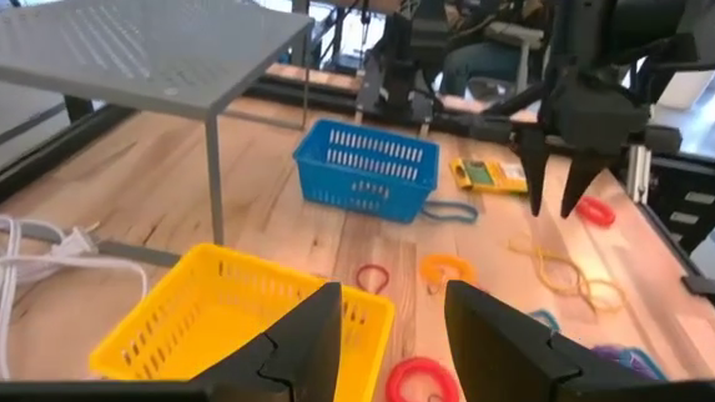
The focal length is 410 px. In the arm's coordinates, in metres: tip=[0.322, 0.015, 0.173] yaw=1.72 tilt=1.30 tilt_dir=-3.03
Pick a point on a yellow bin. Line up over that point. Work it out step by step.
Yellow bin: pixel (227, 292)
Spot straight below the gripper: below the image
Offset right in the image ≈ -0.095 m
Offset up in the image ≈ 0.147 m
Image right, in the arm's axes = (cos(yaw), sin(yaw)) = (cos(1.72), sin(1.72)) = (-0.149, 0.989)
Image up, in the arm's axes = (-sin(yaw), cos(yaw)) = (-0.989, -0.149)
Move = offset right × image right + offset up × image up = -0.095 × (-0.149, 0.989) + 0.147 × (-0.989, -0.149) = (-0.131, -0.116) m
Goal = tip + move = (0.322, 0.015) + (-0.131, -0.116) = (0.191, -0.101) m
Length of the move = √((-0.131)² + (-0.116)²) = 0.175 m
Lined up before the move (within 0.02 m)? 0.175 ≥ 0.02, so no
